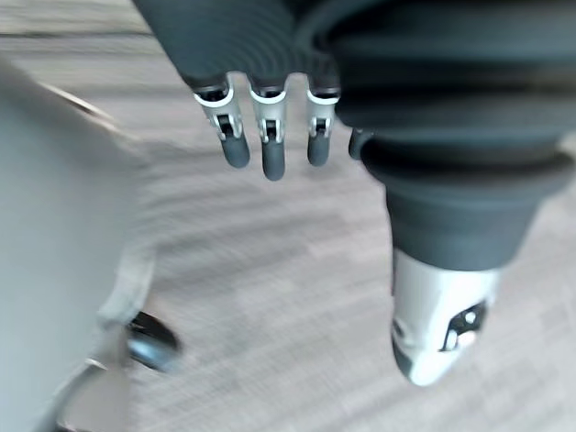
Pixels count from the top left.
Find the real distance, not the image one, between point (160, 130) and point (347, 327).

0.592 meters

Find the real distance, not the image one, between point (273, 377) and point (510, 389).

0.844 meters

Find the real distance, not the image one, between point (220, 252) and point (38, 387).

0.403 meters

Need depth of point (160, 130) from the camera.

0.540 meters

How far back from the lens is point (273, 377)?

0.601 meters

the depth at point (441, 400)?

0.771 meters

